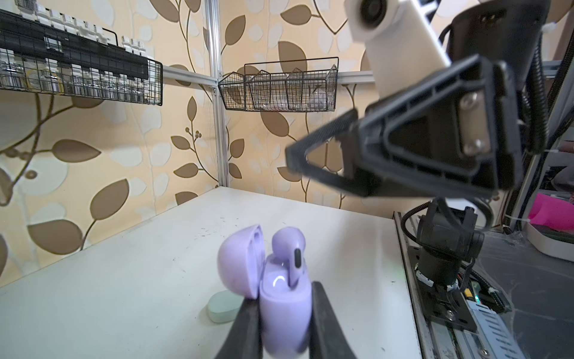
From this vantage point, how far off is the lavender charging case at pixel (284, 313)? Answer: It's 6.8 centimeters away.
What's the z-distance of the closed pale mint case at pixel (223, 305) from the camera? Answer: I'd estimate 31.5 centimeters.
From where the camera stands, is point (458, 259) or point (323, 316) closer? Answer: Pretty sure it's point (323, 316).
